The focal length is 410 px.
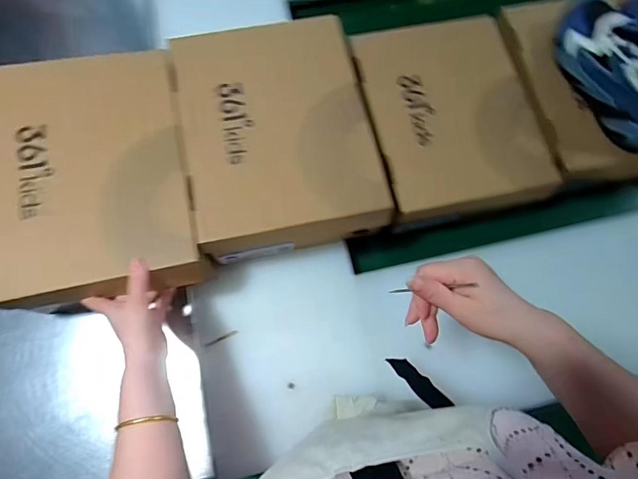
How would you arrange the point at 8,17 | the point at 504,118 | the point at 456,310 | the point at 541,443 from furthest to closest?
the point at 8,17 → the point at 504,118 → the point at 456,310 → the point at 541,443

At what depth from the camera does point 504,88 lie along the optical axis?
0.643 meters

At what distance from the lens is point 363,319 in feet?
2.046

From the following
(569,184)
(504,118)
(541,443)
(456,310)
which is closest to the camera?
(541,443)

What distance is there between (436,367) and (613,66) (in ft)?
1.663

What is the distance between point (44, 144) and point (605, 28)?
31.60 inches

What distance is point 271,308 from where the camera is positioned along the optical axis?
2.004 ft

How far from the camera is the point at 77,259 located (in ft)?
1.657

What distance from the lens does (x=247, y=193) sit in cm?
54.2

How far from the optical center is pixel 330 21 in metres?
0.605

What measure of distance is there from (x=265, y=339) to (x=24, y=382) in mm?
326

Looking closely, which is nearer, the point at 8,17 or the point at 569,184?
the point at 569,184

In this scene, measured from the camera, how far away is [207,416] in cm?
57.4

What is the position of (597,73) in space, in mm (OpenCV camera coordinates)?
(421, -251, 624)

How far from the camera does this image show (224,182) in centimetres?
53.6

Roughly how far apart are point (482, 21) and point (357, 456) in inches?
26.84

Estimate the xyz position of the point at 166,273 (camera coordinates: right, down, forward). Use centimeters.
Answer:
(-18.3, 4.1, 49.9)

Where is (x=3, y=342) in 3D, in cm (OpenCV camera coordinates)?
(-43.8, 14.3, 57.5)

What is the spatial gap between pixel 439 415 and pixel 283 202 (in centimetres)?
32.7

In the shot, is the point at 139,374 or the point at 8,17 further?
the point at 8,17

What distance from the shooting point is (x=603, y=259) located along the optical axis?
2.542ft

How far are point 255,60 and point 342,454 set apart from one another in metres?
0.514

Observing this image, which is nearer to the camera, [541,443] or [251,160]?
[541,443]
